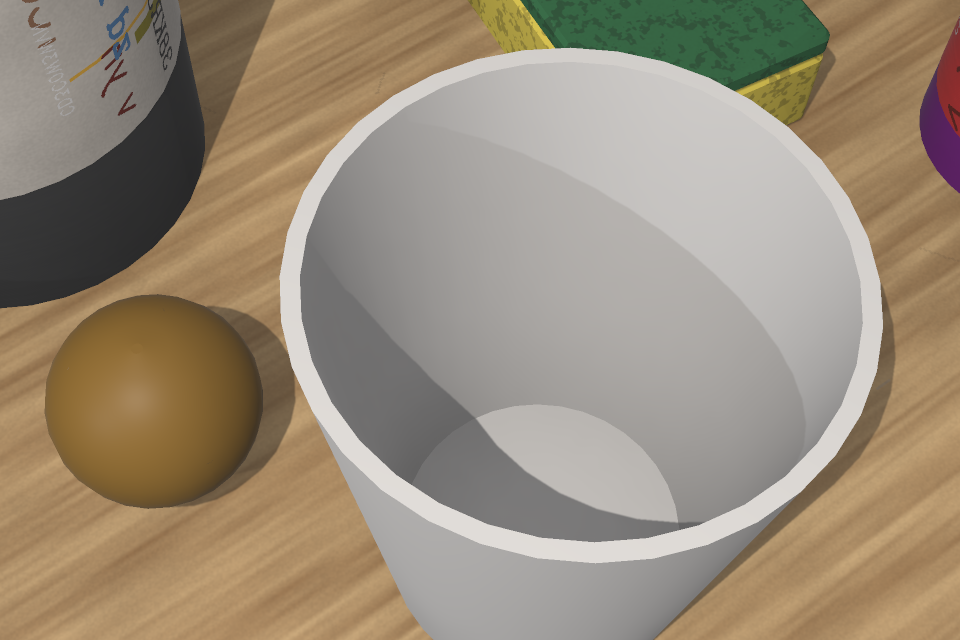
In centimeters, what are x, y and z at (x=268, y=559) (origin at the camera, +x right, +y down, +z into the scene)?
(-4.3, 4.9, 30.3)

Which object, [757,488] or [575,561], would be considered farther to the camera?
[757,488]

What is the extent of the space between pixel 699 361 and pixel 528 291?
3.6 centimetres

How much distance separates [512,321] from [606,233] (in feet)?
0.104

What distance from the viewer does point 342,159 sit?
231 millimetres

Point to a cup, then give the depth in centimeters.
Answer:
[575, 336], 29.8 centimeters

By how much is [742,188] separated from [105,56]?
126mm

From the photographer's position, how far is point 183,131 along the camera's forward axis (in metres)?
0.332

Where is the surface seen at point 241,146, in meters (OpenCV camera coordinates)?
(-0.058, -0.042, 0.356)

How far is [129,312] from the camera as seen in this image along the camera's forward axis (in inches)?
11.21

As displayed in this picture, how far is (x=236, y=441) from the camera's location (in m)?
0.287

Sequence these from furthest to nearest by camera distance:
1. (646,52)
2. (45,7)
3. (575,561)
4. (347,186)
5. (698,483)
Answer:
1. (646,52)
2. (698,483)
3. (45,7)
4. (347,186)
5. (575,561)

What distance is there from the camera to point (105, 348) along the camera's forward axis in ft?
0.915

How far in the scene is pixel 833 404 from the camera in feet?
0.713

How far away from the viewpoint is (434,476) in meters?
0.309

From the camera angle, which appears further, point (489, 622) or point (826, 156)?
point (826, 156)

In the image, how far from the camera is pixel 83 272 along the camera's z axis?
32.9 centimetres

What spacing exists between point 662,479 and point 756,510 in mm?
108
